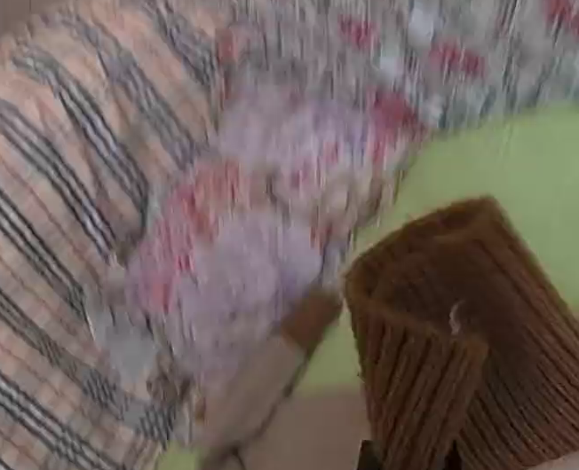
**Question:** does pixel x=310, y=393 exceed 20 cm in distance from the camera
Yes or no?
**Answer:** Yes.

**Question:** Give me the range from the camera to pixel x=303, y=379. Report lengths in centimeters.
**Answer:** 48.7

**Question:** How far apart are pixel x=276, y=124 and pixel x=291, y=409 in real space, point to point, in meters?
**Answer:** 0.338

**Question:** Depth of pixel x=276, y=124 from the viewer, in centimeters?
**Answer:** 63.8

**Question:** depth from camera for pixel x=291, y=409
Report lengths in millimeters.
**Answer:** 444

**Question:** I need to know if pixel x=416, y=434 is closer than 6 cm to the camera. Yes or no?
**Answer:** No.

